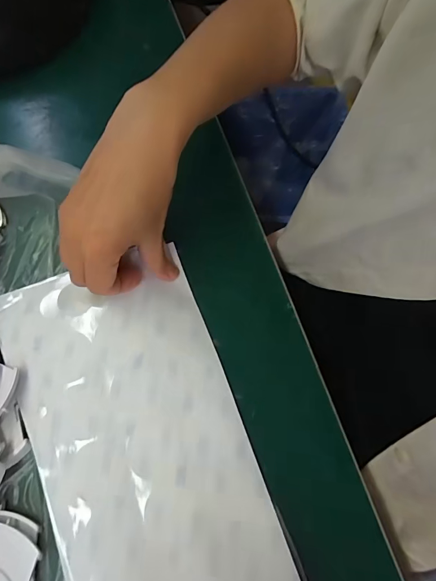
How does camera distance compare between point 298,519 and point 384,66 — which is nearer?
point 384,66

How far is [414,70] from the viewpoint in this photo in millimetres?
229

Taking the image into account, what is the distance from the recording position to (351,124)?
285 millimetres

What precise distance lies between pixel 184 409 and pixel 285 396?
0.16 meters

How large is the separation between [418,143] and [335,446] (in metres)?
0.29

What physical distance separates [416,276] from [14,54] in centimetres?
43.5

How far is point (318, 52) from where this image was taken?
294 millimetres

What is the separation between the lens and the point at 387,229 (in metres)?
0.29

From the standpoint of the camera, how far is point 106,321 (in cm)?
28.9

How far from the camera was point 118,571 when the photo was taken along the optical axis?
0.24 m

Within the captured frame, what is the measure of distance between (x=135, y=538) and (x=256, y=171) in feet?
3.68

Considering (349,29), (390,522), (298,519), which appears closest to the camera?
(349,29)

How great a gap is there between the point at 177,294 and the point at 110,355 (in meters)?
0.07

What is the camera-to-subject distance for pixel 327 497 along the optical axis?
36.5 centimetres

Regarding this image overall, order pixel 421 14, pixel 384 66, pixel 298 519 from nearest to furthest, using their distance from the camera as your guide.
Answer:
pixel 421 14 < pixel 384 66 < pixel 298 519

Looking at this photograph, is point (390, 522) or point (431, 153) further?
point (390, 522)

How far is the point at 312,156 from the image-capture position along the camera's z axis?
1198mm

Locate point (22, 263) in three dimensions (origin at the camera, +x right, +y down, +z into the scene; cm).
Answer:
(-17.1, -2.3, 30.4)

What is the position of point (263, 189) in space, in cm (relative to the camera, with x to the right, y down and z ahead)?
(12.9, -32.7, 122.6)

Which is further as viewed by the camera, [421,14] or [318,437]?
[318,437]

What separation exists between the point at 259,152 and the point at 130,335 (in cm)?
108.7

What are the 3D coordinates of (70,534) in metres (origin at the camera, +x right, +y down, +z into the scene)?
(-0.102, 0.165, 0.247)

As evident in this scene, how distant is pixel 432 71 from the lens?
0.22 metres
